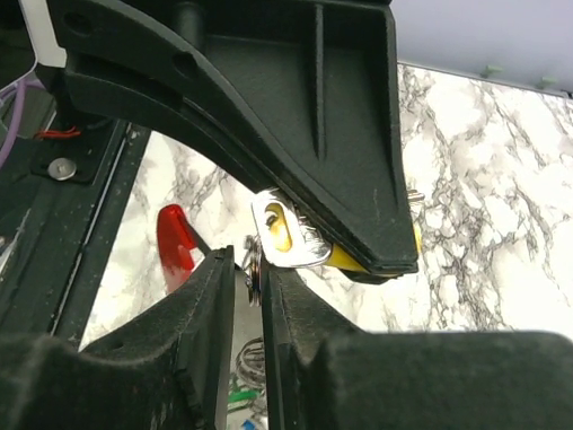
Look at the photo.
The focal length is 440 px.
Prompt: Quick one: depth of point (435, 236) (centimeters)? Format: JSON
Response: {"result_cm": 53.6}

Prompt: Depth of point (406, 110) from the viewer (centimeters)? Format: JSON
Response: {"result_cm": 64.9}

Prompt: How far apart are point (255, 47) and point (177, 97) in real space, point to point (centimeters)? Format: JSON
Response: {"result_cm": 2.9}

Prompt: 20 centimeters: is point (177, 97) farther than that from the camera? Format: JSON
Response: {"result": false}

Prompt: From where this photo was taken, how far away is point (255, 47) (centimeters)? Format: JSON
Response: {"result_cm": 13.6}

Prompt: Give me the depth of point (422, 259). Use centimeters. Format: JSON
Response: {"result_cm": 51.5}

